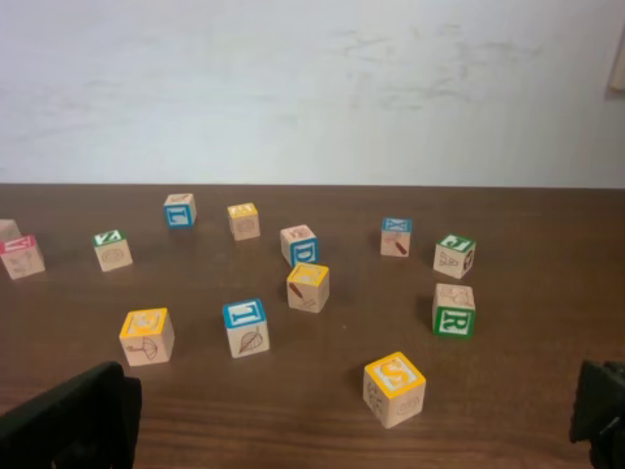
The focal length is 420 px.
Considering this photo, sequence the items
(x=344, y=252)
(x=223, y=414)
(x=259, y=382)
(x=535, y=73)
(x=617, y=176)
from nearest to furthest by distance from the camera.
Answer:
(x=223, y=414) → (x=259, y=382) → (x=344, y=252) → (x=535, y=73) → (x=617, y=176)

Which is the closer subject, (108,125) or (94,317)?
(94,317)

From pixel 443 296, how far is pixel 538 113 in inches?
13.81

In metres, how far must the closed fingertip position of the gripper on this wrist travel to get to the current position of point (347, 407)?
0.21

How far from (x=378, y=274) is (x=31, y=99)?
54.0cm

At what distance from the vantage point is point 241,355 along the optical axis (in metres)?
0.33

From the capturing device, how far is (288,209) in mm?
559

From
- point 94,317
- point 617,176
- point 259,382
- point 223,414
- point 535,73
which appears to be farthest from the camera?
point 617,176

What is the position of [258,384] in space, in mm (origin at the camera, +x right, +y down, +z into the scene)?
(-39, 109, 308)

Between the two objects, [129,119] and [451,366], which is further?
[129,119]

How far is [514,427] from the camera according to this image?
266mm

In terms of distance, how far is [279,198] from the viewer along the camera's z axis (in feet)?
1.93

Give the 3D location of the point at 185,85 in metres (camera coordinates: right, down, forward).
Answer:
(-0.169, -0.200, 0.572)

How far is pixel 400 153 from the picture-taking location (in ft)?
1.93

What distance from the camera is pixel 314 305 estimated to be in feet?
1.22

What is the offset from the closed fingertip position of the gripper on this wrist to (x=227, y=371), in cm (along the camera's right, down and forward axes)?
(-6.8, 6.8, 22.5)

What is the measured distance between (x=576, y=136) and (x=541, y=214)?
0.13 metres

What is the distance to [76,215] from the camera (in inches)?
22.24

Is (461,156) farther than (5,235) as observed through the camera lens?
Yes

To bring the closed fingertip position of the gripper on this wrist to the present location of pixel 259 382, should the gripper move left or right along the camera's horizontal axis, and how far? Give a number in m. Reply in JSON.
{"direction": "left", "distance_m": 0.043}

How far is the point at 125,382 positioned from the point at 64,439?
0.060 feet

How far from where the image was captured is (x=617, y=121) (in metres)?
0.54

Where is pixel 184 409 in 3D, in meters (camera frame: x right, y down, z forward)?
(-0.087, 0.120, 0.293)

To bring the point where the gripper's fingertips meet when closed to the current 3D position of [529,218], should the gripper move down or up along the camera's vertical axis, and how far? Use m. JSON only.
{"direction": "up", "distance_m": 0.055}

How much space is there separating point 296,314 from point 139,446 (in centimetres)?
15.4

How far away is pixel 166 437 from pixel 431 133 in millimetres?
475

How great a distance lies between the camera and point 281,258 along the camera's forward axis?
0.46 m
